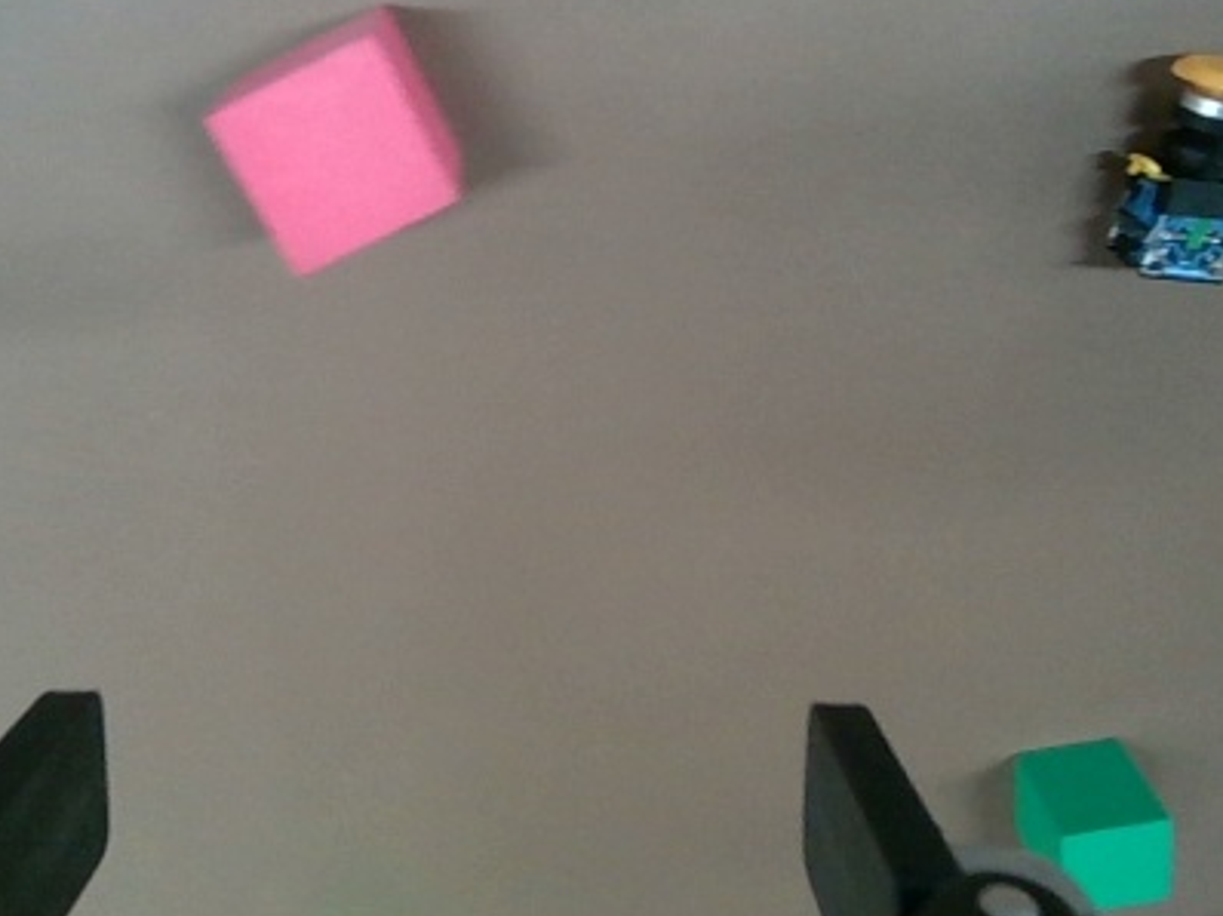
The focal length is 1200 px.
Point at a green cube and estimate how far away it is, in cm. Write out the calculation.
Pixel: (1092, 813)
Endpoints: (1022, 837), (1168, 815)
Apparent size = sqrt((1168 - 1022)^2 + (837 - 815)^2) = 148 px
Real size ≈ 6.6 cm
Depth = focal length * real size / apparent size = 1200 * 6.6 / 148 = 53.5 cm
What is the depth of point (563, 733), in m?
0.543
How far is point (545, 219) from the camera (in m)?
0.447
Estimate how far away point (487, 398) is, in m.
0.475
